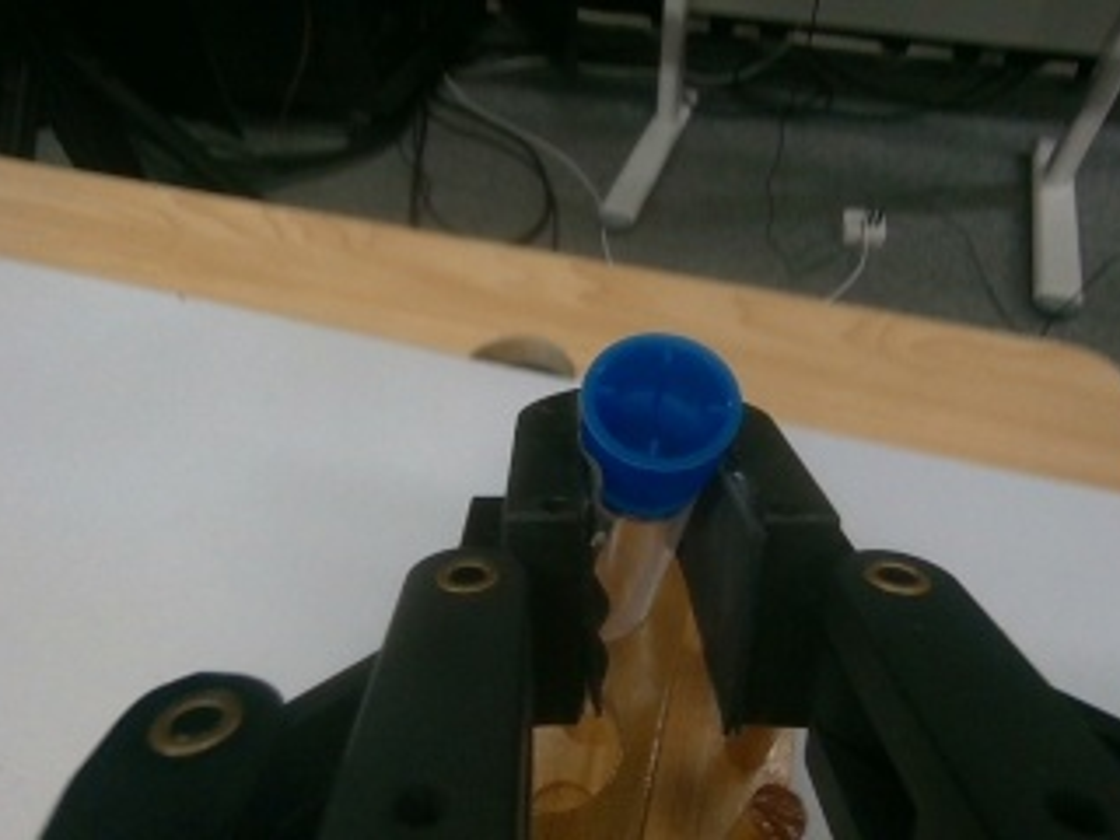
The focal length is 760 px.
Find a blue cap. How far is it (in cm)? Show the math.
Pixel: (659, 397)
Endpoints: (661, 337), (661, 516)
Span in the image = 516 − 337 = 179 px
True span ≈ 2.1 cm
Depth = focal length × true span ÷ span in the image = 760 × 2.1 ÷ 179 = 8.9 cm
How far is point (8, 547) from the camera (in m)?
0.254
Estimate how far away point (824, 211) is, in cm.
142.8
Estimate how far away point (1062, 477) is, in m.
0.286
